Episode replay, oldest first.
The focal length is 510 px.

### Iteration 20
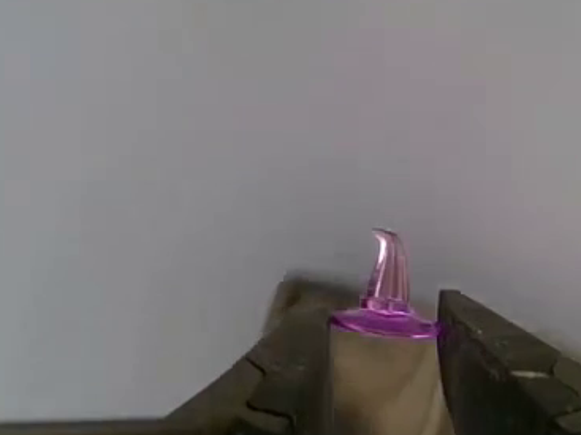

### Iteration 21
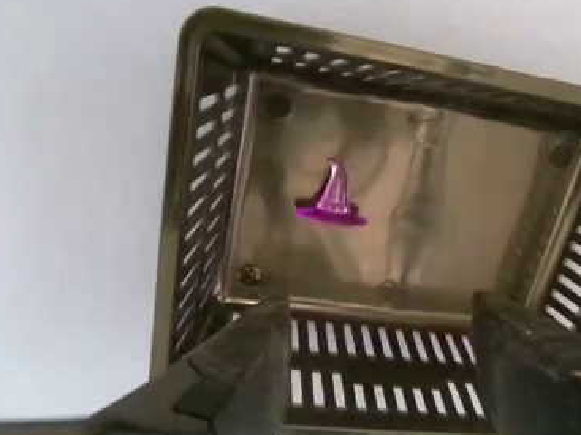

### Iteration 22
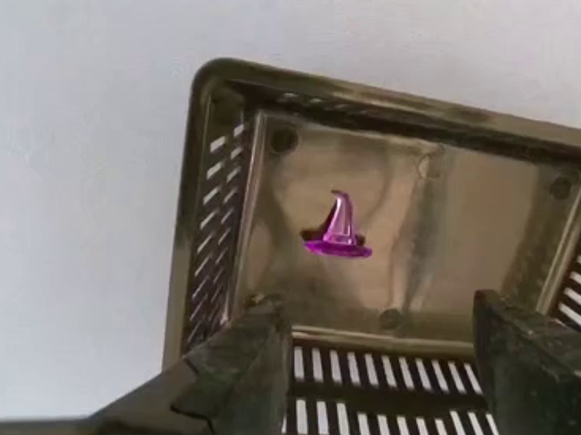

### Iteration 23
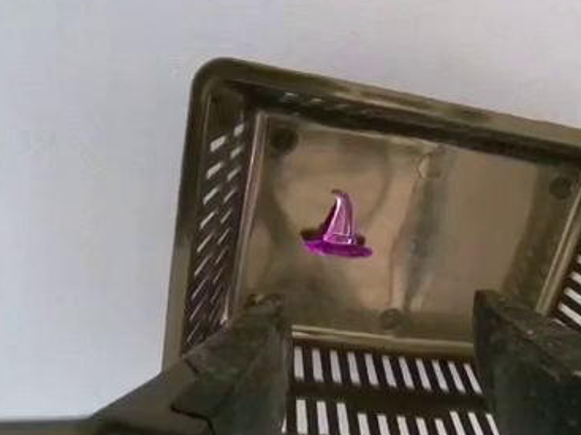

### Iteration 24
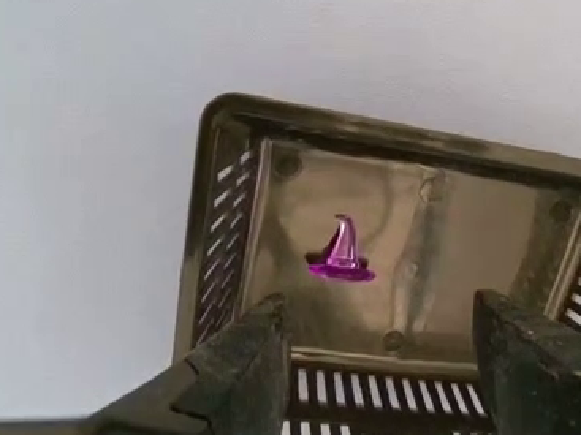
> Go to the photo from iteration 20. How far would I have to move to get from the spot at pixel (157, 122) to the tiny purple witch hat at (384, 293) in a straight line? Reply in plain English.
From the spot at pixel (157, 122) to the tiny purple witch hat at (384, 293) it is 138 mm.
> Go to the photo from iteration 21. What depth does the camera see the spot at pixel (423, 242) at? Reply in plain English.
The depth of the spot at pixel (423, 242) is 183 mm.
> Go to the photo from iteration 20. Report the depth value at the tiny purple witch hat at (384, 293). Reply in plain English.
The tiny purple witch hat at (384, 293) has a depth from the camera of 107 mm.
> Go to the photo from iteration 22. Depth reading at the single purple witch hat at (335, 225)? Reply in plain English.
The single purple witch hat at (335, 225) sits 177 mm from the camera.
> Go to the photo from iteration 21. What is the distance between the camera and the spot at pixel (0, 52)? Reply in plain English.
The range from the camera to the spot at pixel (0, 52) is 160 mm.
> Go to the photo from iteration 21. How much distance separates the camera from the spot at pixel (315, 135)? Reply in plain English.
The depth at the spot at pixel (315, 135) is 168 mm.
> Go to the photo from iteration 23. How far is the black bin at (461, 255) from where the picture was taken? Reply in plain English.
The black bin at (461, 255) has a depth from the camera of 184 mm.
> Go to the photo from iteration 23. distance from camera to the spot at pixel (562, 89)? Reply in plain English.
The distance from the camera to the spot at pixel (562, 89) is 172 mm.
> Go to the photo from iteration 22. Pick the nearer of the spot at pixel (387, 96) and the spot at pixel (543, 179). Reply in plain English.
Comparing the spot at pixel (387, 96) with the spot at pixel (543, 179), the nearer to the camera is the spot at pixel (387, 96).
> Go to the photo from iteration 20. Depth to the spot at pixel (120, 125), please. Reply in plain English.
From the lens, the spot at pixel (120, 125) is about 213 mm away.
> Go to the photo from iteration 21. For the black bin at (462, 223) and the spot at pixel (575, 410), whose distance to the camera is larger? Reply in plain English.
In terms of distance to the camera, between the black bin at (462, 223) and the spot at pixel (575, 410) the larger belongs to the black bin at (462, 223).
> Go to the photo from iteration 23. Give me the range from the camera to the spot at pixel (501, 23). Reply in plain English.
The distance between the lens and the spot at pixel (501, 23) is 165 mm.
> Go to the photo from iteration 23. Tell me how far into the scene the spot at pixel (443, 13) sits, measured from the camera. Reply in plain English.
In camera coordinates, the spot at pixel (443, 13) has a depth of 163 mm.
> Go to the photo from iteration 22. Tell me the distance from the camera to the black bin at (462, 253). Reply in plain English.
The estimated depth of the black bin at (462, 253) from the camera is 184 mm.
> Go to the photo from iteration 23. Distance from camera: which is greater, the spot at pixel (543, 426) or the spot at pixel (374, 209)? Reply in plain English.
As for the spot at pixel (543, 426) and the spot at pixel (374, 209), the farther away is the spot at pixel (374, 209).
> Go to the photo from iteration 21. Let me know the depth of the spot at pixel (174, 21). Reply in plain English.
The spot at pixel (174, 21) is at a depth of 160 mm.
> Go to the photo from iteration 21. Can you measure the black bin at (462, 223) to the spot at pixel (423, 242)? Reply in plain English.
distance from the black bin at (462, 223) to the spot at pixel (423, 242) is roughly 16 mm
